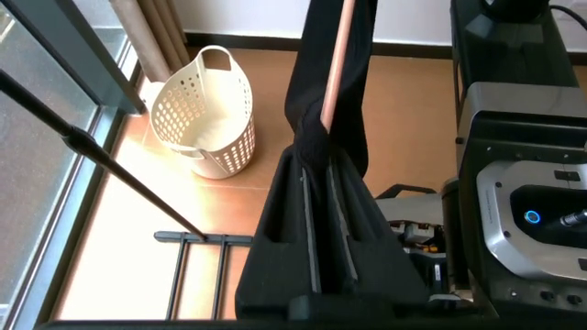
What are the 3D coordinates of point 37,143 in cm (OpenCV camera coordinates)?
(-90.4, -8.0, 104.2)

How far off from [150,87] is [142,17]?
38.5 centimetres

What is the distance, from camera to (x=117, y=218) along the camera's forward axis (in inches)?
48.09

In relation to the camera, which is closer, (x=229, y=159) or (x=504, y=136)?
(x=504, y=136)

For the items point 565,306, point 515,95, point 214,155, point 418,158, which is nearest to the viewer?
point 565,306

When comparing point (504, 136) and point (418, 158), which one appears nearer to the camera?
point (504, 136)

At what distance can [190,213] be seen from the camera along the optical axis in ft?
4.05

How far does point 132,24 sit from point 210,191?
2.357 ft

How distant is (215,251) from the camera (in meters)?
1.17

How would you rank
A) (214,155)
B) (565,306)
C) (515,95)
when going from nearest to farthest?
(565,306) < (515,95) < (214,155)

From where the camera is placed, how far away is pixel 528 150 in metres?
0.39

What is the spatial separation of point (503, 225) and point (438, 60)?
1450 millimetres

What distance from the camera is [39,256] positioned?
3.565 feet

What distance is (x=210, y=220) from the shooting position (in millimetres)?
1220

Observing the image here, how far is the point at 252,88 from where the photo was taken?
1.49 metres

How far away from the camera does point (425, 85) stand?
147.9cm

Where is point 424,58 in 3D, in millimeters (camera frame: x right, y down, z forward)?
(695, -566, 1552)

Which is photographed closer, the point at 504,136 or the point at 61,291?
the point at 504,136

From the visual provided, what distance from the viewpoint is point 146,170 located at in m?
1.31

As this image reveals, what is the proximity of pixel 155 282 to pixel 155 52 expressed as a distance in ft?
3.10

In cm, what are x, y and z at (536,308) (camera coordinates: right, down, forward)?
(27.3, 15.9, 32.8)

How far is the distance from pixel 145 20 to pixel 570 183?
134.6 cm

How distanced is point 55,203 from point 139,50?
697mm
